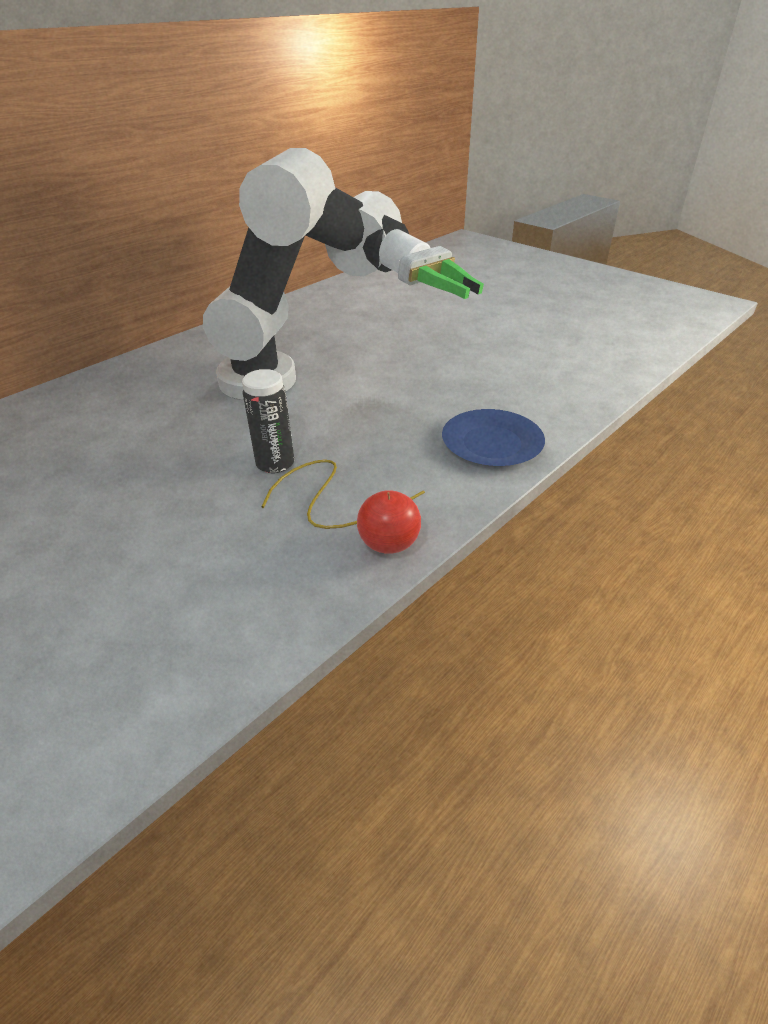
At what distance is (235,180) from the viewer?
4.168 feet

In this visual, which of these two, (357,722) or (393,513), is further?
(357,722)

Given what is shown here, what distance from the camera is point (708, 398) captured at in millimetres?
2274

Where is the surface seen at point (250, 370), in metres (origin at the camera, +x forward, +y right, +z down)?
(1.098, -0.239, -0.253)

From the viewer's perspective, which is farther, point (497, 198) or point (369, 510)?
point (497, 198)

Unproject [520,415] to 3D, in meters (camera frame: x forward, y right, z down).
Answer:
(1.030, 0.229, -0.162)

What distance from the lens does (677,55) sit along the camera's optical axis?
318.4cm

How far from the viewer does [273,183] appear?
865 millimetres

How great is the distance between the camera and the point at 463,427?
1017 mm

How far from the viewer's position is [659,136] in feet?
11.232

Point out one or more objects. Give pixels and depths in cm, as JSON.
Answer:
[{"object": "plate", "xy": [493, 437], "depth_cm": 100.2}]

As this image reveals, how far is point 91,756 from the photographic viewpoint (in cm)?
59.8

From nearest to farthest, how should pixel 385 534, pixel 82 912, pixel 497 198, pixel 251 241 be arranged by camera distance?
pixel 385 534 → pixel 251 241 → pixel 82 912 → pixel 497 198

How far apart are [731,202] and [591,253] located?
1.002 metres

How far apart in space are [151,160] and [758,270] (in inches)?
129.61

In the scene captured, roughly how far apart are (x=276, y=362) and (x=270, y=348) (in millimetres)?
36

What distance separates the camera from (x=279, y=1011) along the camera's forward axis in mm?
928

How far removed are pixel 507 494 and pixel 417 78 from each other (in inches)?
47.16
